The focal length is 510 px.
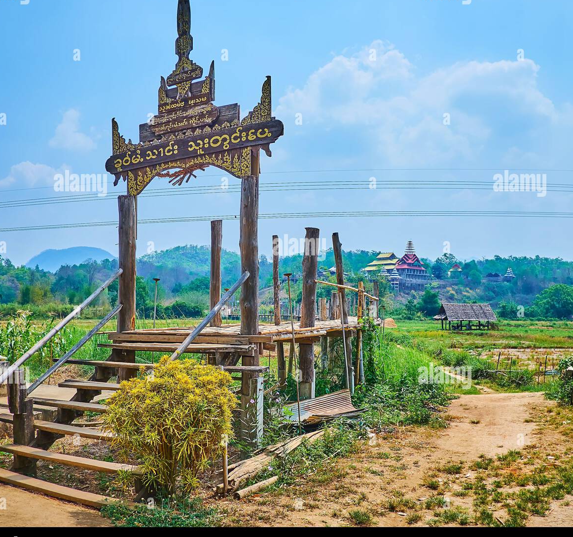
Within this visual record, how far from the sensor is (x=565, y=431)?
837cm

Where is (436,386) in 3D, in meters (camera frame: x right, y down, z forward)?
(3.51, 2.77, 11.92)

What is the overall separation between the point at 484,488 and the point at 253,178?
4.75 metres

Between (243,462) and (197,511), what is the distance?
1.46 metres

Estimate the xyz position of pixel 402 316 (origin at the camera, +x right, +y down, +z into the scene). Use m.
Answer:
(11.74, 4.83, 51.58)

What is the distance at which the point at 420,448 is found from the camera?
7659 millimetres

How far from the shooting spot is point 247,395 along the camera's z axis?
6.37 metres

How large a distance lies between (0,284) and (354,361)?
43.0m

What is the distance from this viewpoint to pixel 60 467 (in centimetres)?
622

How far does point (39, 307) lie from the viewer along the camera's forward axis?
3289 cm

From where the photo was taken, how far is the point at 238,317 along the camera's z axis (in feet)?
92.3

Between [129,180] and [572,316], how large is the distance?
55899mm

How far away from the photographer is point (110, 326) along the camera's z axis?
2219cm

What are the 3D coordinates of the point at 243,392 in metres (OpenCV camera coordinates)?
(-0.53, 1.54, 6.41)

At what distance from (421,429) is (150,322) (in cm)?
1398

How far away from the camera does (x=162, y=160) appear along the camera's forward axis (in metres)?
7.87

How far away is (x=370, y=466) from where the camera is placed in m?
6.51

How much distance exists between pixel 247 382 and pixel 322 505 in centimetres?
182

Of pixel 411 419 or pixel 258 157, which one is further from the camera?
pixel 411 419

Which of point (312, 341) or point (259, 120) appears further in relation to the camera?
point (312, 341)
